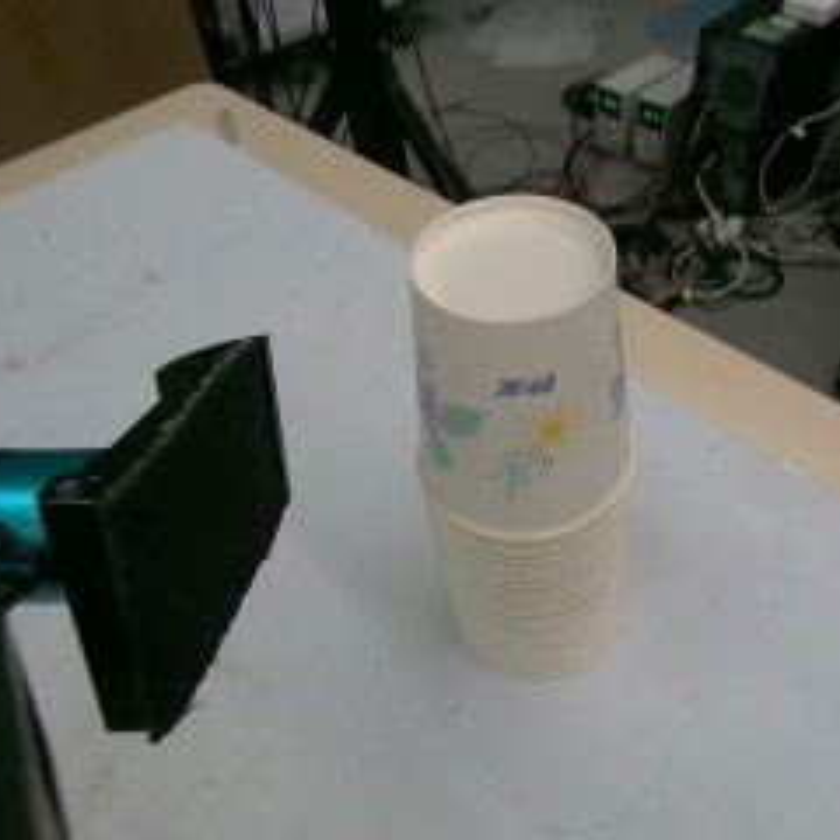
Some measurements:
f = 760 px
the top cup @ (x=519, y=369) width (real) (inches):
2.2
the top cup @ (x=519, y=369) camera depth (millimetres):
188
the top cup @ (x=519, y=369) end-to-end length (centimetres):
9.6
